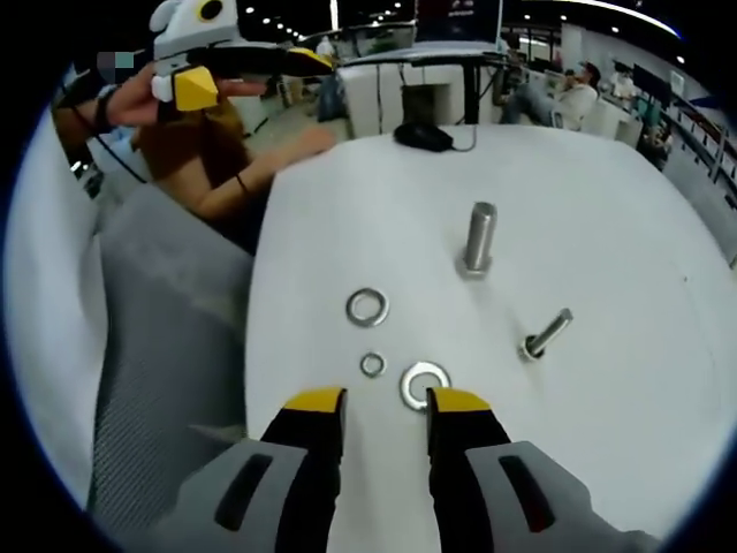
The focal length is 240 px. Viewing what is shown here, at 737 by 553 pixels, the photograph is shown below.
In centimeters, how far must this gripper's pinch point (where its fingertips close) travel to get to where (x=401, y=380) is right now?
3.9

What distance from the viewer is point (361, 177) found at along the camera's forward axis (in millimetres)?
328

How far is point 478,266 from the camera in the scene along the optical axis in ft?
0.63

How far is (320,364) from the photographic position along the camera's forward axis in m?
0.18

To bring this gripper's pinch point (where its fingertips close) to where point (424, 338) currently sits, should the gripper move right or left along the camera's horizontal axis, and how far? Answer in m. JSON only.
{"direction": "right", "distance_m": 0.031}

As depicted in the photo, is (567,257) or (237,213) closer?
(567,257)

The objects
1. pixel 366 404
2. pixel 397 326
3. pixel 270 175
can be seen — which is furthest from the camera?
pixel 270 175

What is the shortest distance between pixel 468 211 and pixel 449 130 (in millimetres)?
275

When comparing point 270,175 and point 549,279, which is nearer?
point 549,279

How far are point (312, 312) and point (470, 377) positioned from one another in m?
0.14

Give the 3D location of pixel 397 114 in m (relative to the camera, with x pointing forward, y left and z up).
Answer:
(1.650, -0.161, 1.353)

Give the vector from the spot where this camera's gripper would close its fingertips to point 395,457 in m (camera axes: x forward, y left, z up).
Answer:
(0.005, -0.008, -0.055)

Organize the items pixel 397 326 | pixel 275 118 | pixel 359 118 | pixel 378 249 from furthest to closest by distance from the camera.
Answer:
pixel 275 118 > pixel 359 118 > pixel 378 249 > pixel 397 326

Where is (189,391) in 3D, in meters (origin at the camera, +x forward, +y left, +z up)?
(0.150, 0.166, -0.097)

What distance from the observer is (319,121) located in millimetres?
3194

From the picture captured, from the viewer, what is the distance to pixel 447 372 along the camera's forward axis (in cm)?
16.0

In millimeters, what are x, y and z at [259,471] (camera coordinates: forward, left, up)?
(48, 34, -55)

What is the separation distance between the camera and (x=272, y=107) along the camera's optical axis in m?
3.90

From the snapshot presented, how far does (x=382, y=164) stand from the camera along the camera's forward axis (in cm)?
34.6

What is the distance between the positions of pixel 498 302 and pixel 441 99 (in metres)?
2.30

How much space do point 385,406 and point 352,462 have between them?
0.05 meters

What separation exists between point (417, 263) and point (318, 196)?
0.18 metres

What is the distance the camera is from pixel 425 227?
24.8cm

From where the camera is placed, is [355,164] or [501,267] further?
[355,164]

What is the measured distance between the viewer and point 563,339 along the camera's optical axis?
15.4 cm

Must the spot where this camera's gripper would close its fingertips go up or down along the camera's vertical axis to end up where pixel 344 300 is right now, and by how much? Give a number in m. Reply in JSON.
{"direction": "up", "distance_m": 0.045}

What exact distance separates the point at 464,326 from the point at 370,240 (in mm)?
128
